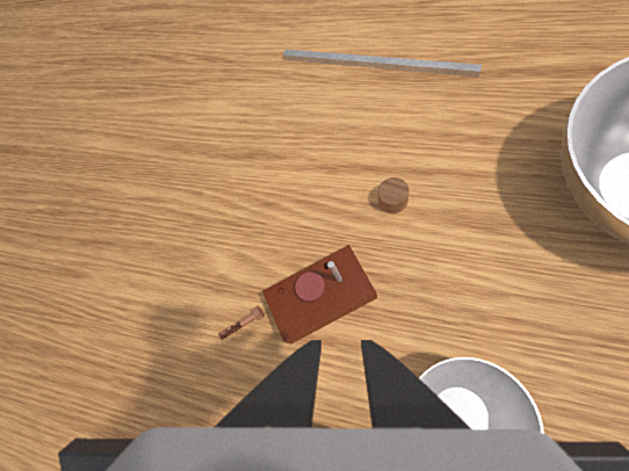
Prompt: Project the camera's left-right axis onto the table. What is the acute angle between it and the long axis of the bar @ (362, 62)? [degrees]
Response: 19 deg.

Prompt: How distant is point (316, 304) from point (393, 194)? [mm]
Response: 135 mm.

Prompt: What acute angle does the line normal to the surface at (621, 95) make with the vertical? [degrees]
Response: 58 deg.

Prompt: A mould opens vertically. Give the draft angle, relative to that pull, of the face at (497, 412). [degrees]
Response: 42 deg.

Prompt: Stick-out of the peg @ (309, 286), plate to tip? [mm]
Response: 7 mm.

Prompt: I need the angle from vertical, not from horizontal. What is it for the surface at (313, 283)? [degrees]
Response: 90 deg.

